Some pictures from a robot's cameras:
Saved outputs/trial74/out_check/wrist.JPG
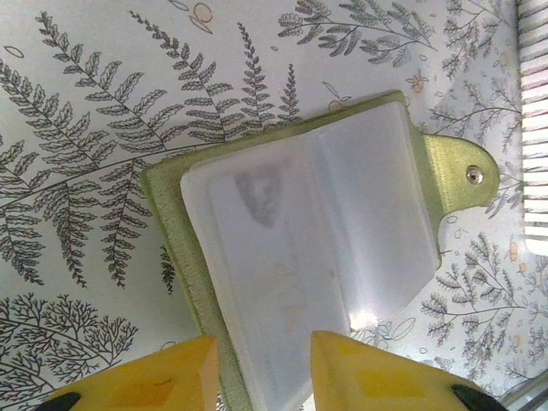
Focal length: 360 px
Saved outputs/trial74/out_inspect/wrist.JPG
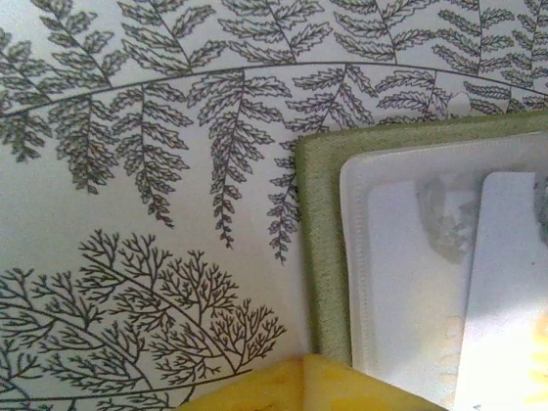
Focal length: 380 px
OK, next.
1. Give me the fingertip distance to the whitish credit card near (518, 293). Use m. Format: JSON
{"result_m": 0.060}
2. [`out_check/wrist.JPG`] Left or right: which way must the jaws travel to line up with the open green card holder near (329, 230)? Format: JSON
{"result": "right"}
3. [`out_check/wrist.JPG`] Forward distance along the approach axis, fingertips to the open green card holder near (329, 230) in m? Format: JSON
{"result_m": 0.067}
